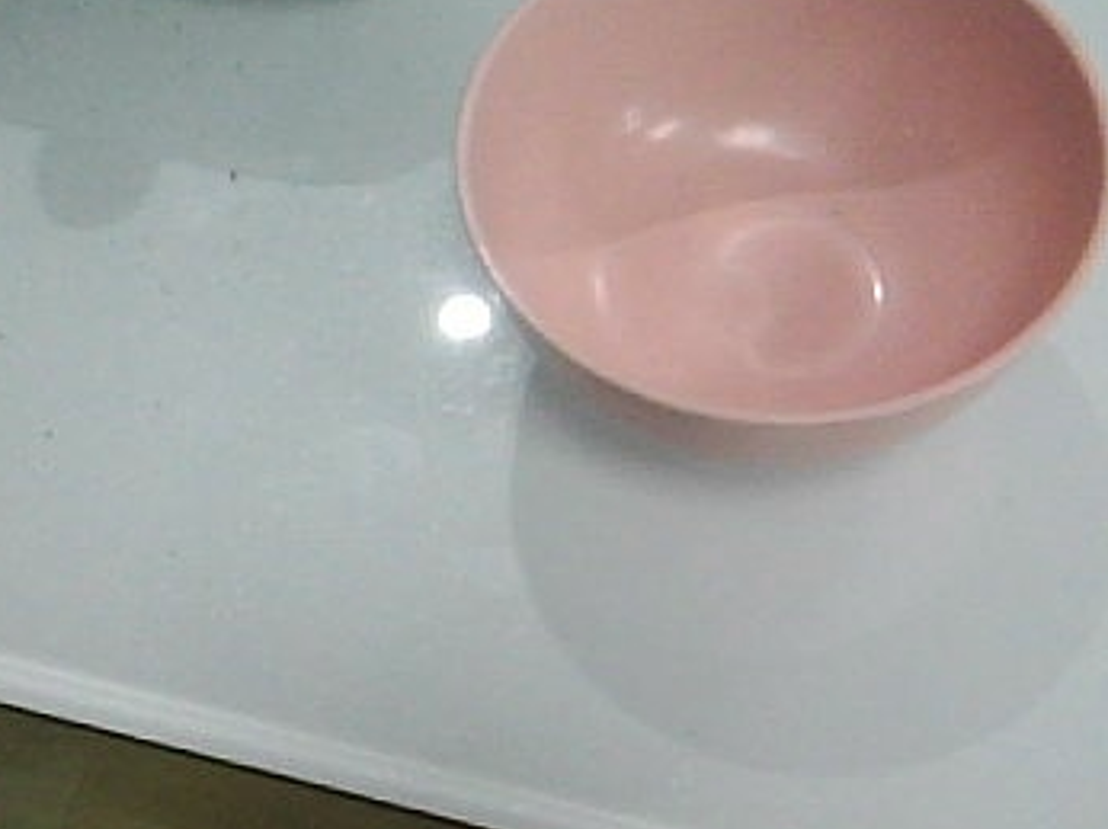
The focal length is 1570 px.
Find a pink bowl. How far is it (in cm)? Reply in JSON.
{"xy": [789, 164], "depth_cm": 38.5}
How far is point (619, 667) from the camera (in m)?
0.343
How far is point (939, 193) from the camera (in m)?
0.369
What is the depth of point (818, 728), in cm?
33.5
